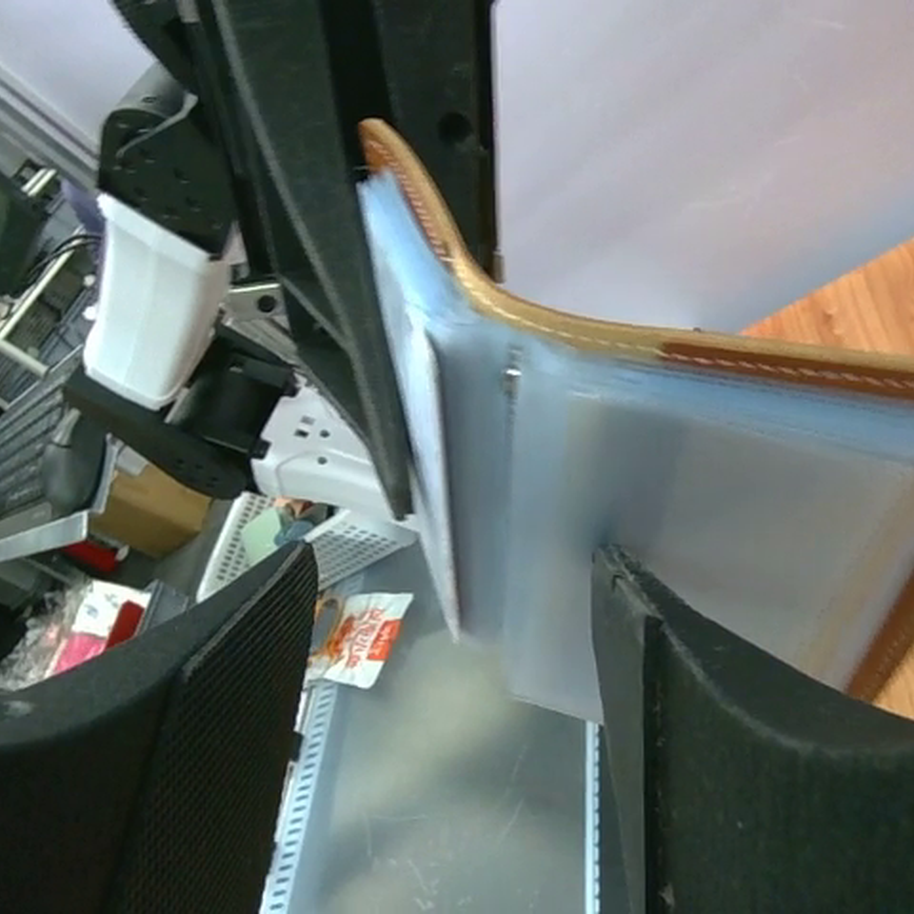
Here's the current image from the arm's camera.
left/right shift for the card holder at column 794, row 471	Right: 5.1 centimeters
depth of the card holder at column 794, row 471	12.1 centimeters
